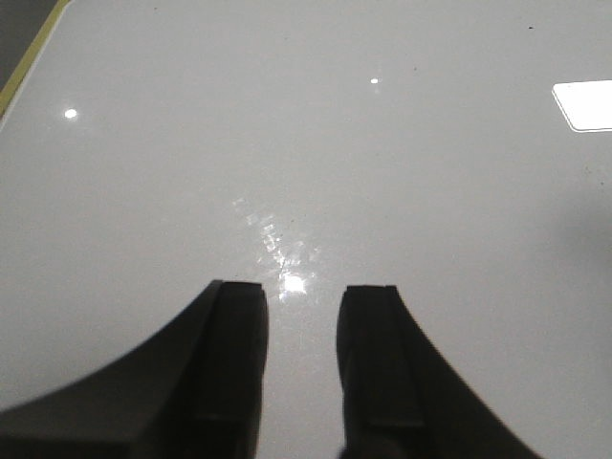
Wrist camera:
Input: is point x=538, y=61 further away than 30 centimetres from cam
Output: yep
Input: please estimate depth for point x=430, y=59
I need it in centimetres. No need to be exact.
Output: 55 centimetres
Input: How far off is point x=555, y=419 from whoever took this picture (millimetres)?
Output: 303 millimetres
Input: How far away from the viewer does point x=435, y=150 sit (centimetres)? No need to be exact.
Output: 46 centimetres
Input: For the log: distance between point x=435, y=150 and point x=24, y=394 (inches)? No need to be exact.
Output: 16 inches
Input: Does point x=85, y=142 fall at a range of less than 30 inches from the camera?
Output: yep
